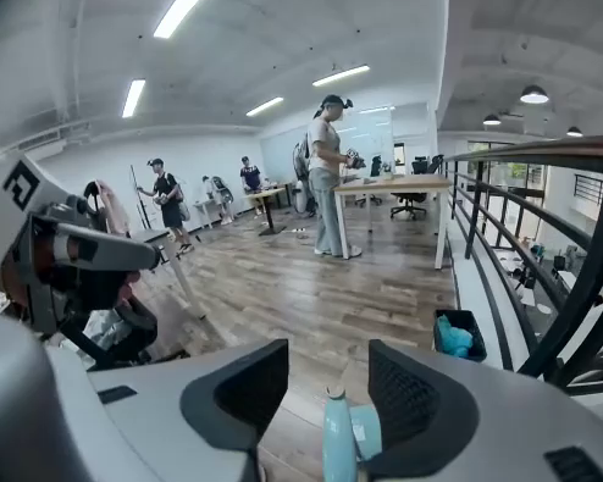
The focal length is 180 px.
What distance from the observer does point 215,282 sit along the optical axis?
79.84 inches

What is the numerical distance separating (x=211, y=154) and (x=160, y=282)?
14.365 ft

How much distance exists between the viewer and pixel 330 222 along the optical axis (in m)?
1.84

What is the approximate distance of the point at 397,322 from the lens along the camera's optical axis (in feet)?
3.25

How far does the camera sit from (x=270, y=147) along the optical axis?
6.04 metres

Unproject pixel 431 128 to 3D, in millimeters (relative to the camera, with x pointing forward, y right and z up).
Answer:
(3301, 2917, 2701)

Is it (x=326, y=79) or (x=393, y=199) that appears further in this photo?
(x=393, y=199)

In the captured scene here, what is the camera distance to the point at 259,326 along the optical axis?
1249mm

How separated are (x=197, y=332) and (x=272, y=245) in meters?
1.64

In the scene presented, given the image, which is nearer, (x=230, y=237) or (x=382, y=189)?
(x=382, y=189)

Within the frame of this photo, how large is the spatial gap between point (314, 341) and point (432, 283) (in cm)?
102.4

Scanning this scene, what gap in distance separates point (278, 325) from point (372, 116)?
504.6cm

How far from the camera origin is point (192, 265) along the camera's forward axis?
269.9 centimetres

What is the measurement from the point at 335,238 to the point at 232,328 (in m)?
1.27

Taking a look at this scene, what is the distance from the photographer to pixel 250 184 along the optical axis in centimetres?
514.0

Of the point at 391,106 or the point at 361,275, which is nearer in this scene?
the point at 361,275

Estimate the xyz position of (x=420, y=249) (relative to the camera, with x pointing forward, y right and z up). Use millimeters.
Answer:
(1746, 1286, -84)

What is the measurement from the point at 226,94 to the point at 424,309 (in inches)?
253.11

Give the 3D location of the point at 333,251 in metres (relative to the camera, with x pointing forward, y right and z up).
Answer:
(1.981, 0.350, -0.119)

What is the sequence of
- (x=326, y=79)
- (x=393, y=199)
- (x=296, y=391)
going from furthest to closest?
(x=393, y=199), (x=326, y=79), (x=296, y=391)

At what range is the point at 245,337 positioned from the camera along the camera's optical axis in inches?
46.07

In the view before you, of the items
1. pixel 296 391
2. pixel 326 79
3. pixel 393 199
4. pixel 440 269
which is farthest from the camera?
pixel 393 199

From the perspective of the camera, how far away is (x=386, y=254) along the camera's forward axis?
182.6cm
